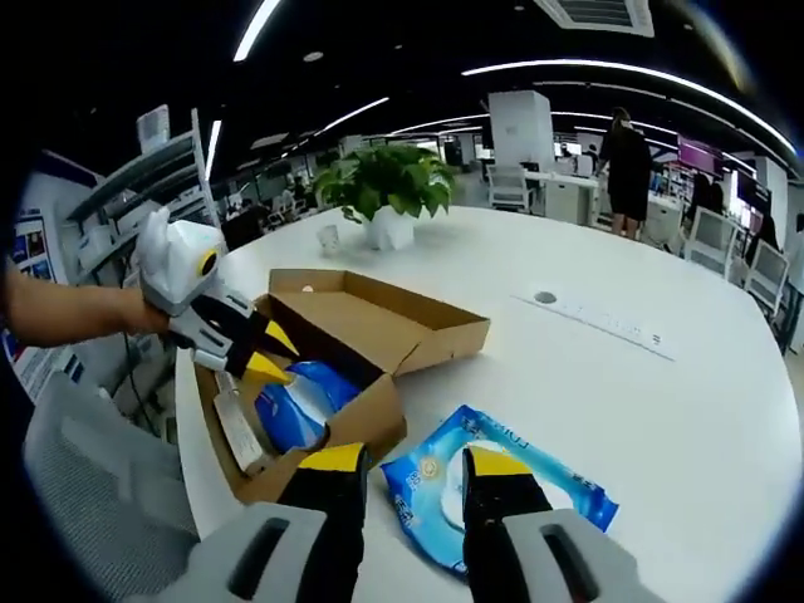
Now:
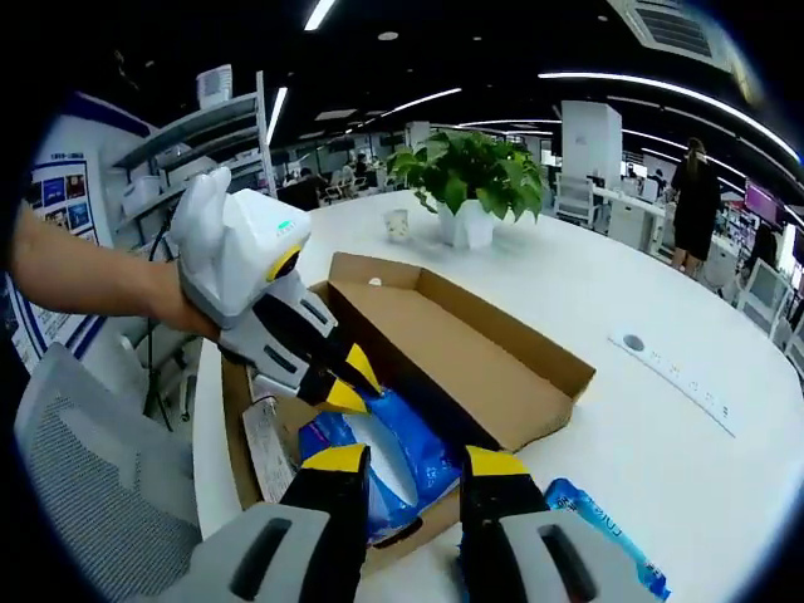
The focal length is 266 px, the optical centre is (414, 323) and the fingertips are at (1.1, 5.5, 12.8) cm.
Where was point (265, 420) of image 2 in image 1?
[232, 404]
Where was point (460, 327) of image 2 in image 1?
[378, 311]
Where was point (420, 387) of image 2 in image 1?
[344, 357]
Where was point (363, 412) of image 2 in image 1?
[290, 376]
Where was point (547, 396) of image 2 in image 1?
[446, 345]
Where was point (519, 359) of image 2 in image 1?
[427, 326]
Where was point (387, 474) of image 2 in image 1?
[318, 417]
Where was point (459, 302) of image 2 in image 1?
[376, 292]
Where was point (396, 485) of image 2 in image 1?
[321, 418]
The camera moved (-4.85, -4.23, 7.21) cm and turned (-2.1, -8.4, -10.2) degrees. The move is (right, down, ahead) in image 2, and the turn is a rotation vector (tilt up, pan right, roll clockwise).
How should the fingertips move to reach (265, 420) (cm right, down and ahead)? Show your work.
Match in image 1: (232, 404)
Lens distortion: too large to triangulate
Estimated depth ≈ 18.8 cm
Right of the camera ≈ -12.5 cm
Down from the camera ≈ 8.1 cm
From the fingertips = (right, down, depth) - fingertips = (-12.5, 8.1, 18.8) - (1.1, 5.5, 12.8) = (-13.6, 2.6, 6.0) cm
Would the fingertips close on that exact spot? no
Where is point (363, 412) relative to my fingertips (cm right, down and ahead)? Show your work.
Match in image 1: (290, 376)
Lens distortion: small
Corrected for the turn = (290, 376) rotated by (2.1, 8.4, 10.2) degrees = (329, 345)
Parallax in y = 345 - 412 = -67 px
Pixels from centre = 345 - 323 = 22 px
Depth = (focal length · move down - pixels from centre · move ahead) / parallax = (266 · (-4.23) - 22 · 7.21) / (-67) = (-1125.18 - 158.62) / (-67) = -1283.8 / (-67) = 19.2 cm
Right of the camera ≈ -3.9 cm
Down from the camera ≈ 6.8 cm
From the fingertips = (right, down, depth) - fingertips = (-3.9, 6.8, 19.2) - (1.1, 5.5, 12.8) = (-5.0, 1.3, 6.4) cm
Would the fingertips close on that exact spot? no
